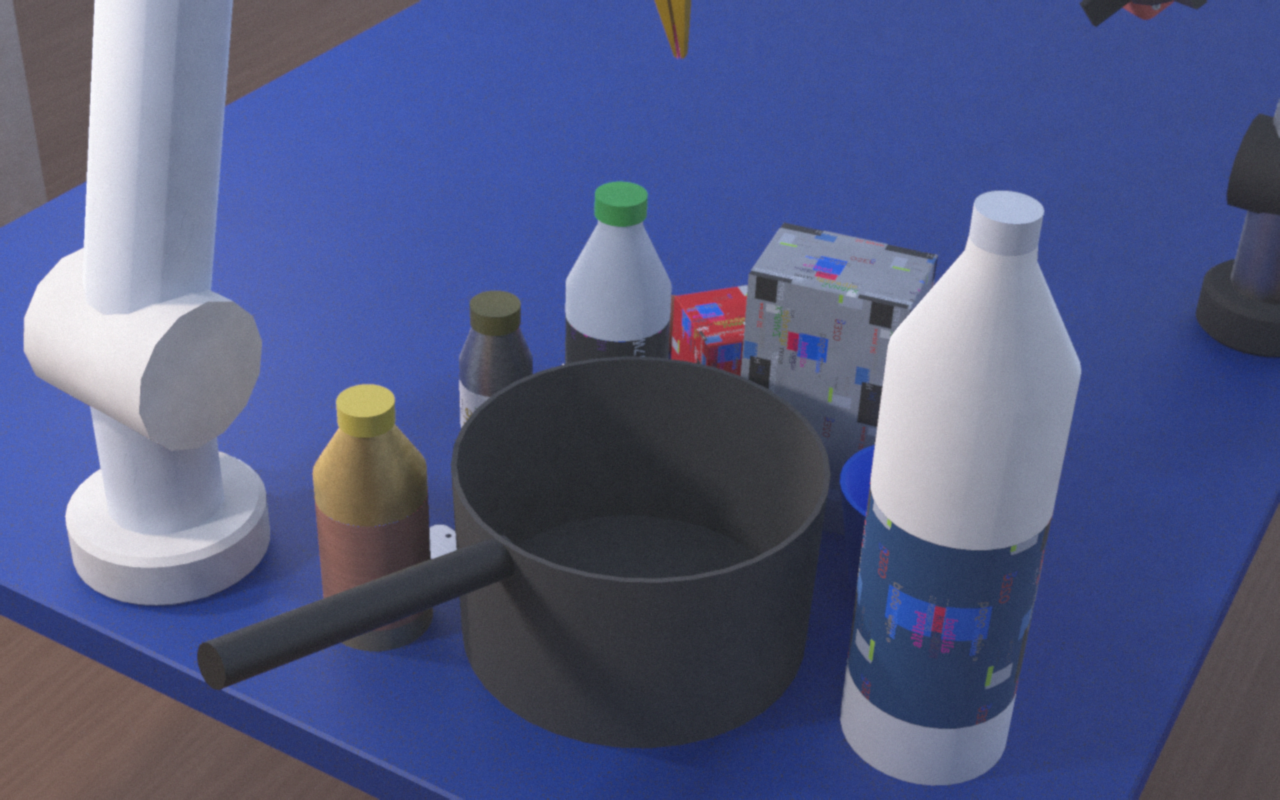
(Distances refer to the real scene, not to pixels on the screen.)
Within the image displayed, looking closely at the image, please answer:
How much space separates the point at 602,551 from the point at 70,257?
1.123 feet

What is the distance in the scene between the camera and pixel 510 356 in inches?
41.91

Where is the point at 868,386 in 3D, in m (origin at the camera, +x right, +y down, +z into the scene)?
(0.130, -0.008, 1.032)

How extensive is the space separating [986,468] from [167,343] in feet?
1.38

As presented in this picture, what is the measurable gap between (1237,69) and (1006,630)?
0.99 metres

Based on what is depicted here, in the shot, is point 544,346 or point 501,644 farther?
point 544,346

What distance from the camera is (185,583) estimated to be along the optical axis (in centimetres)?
101.5

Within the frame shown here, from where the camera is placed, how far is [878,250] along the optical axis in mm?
1047

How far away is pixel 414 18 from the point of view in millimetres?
1725

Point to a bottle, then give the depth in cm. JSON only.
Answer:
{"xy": [960, 506], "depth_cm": 82.9}

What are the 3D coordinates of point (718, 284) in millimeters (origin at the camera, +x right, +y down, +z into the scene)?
(58, -85, 1335)

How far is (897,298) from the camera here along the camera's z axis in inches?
39.52

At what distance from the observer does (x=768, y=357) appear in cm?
104.7

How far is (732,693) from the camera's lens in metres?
0.94

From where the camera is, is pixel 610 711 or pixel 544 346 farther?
pixel 544 346

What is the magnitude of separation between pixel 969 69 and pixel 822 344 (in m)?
0.72

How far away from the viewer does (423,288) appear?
51.87 inches

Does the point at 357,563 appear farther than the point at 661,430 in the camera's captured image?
No
